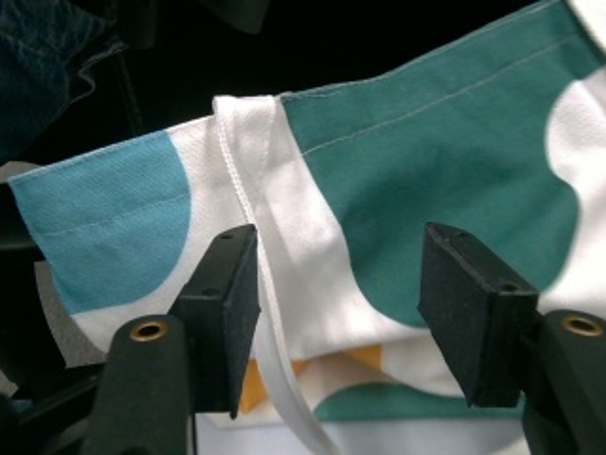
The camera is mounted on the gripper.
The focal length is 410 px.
Of the surface at column 222, row 380 and the surface at column 364, row 230, the more remote from the camera is the surface at column 364, row 230.
From the camera's viewpoint, the farther of the surface at column 252, row 196 and the surface at column 510, row 289 is the surface at column 252, row 196.
The camera is separated from the bag at pixel column 436, row 143 by 18 centimeters.
The bag at pixel column 436, row 143 and the surface at column 605, row 211 are 8 centimeters apart.
The scene depth at the surface at column 442, row 217 is 18 centimeters.
